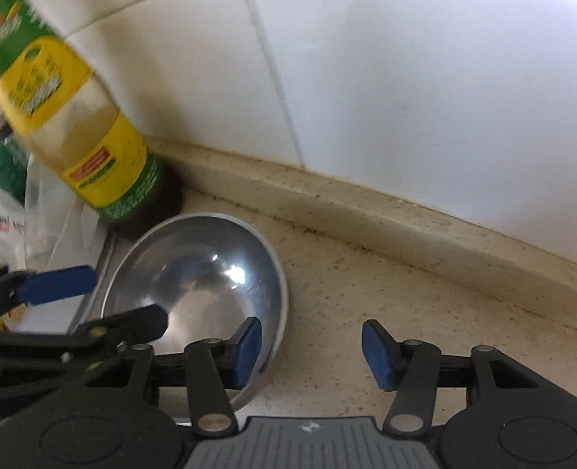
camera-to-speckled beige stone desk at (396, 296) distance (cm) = 18.0
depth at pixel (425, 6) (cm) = 7.7
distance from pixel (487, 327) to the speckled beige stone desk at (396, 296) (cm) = 5.8
